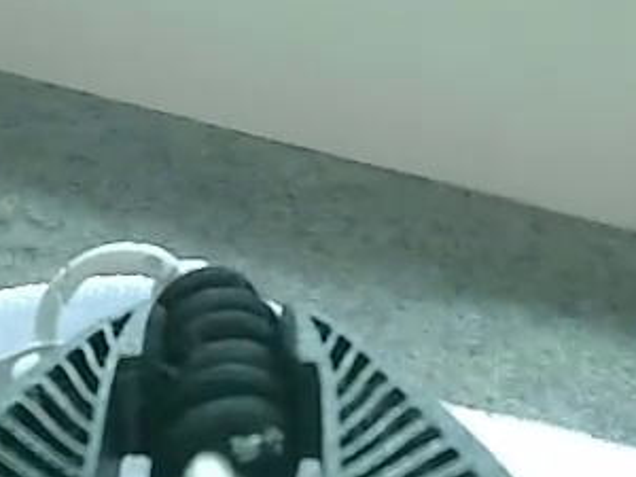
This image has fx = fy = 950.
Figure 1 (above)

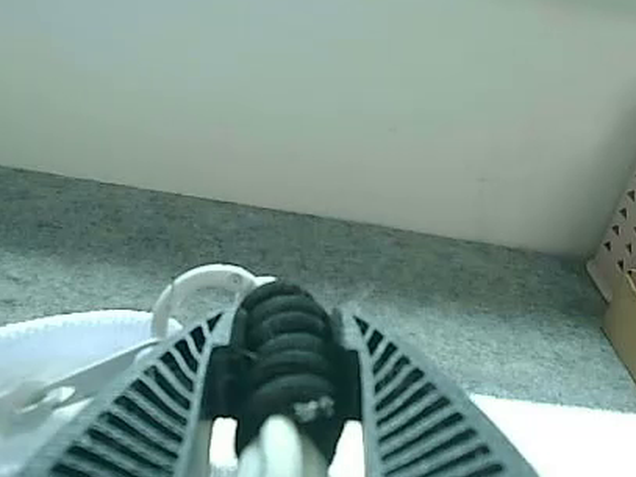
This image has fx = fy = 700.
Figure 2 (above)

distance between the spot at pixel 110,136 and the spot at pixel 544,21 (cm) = 32.3
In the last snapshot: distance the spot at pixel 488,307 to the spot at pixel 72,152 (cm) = 32.2
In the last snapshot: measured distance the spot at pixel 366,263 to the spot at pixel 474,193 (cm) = 11.2
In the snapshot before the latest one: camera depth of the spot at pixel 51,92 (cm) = 53.4
